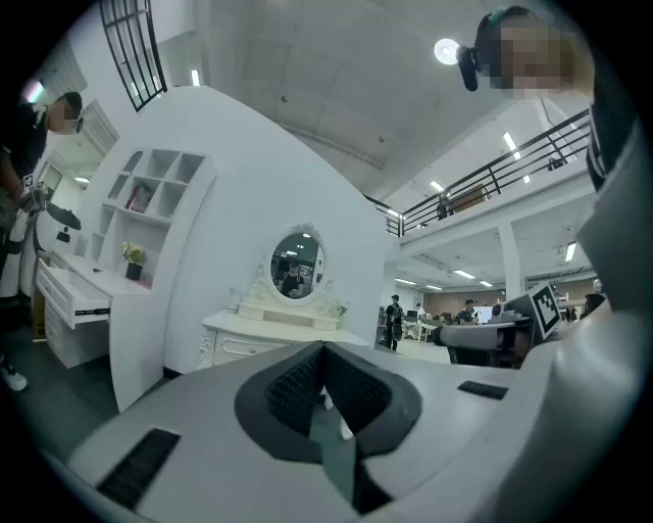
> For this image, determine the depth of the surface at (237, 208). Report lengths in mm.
The range from the camera to the surface at (237, 208) is 1211 millimetres.
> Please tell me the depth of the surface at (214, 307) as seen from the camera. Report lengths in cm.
From where the picture was taken, the surface at (214, 307) is about 101.7 centimetres away.
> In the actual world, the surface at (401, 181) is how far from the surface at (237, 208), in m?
The distance from the surface at (401, 181) to the surface at (237, 208) is 5.148 metres.
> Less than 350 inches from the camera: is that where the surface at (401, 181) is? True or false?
true
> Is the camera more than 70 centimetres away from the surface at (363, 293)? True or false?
true
